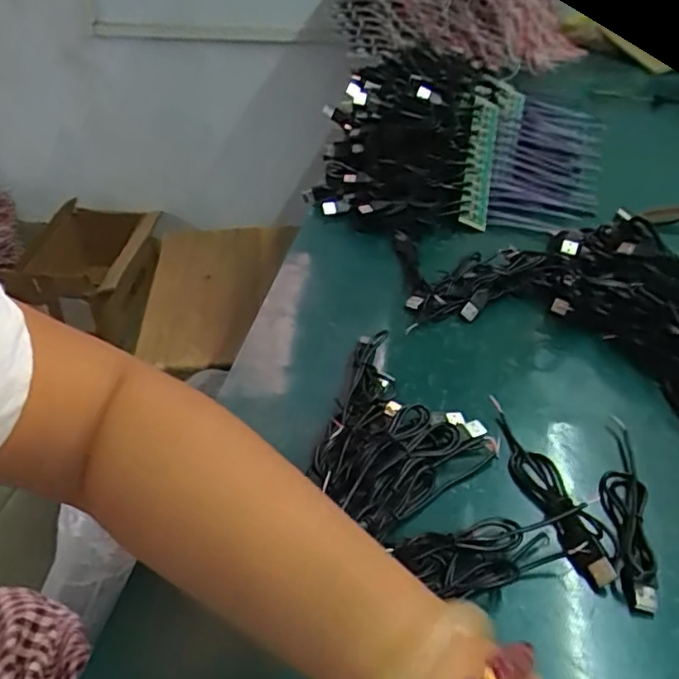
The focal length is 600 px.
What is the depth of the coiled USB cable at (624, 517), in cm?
37.1
